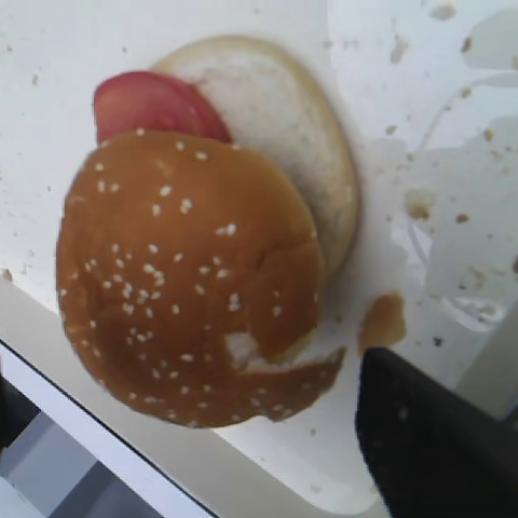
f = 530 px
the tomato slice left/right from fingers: 1 centimeter to the left
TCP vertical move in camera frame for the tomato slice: Up
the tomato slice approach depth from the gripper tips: 6 centimeters
